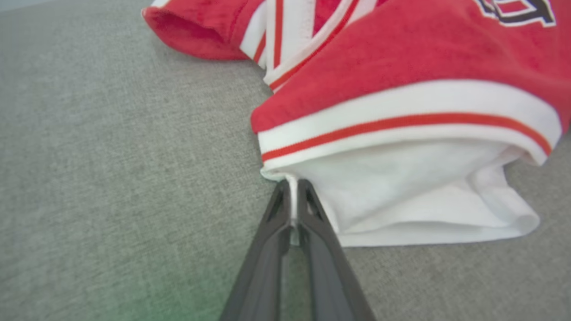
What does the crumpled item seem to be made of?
Soft fabric

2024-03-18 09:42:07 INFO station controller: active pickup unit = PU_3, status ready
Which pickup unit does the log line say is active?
PU_3

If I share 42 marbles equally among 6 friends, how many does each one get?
Each friend gets 7 marbles.

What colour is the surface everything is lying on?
The surface is grey.

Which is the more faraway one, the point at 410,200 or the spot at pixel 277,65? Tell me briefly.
My answer is the spot at pixel 277,65.

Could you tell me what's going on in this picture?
A dark two-fingered gripper is at the edge of a crumpled piece of clothing lying on a plain grey surface.

